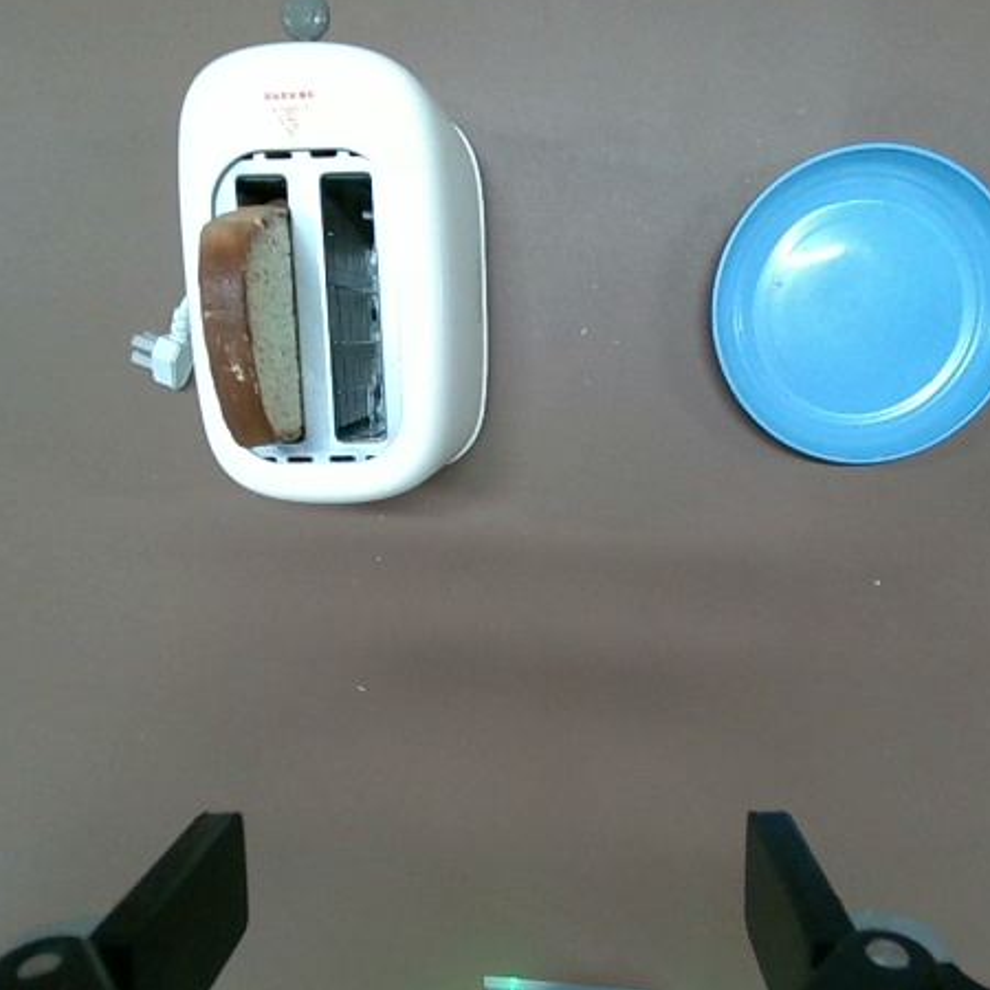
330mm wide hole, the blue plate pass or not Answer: Yes.
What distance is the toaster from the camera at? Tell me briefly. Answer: Looks like 409mm.
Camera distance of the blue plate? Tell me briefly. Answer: Approximately 550mm.
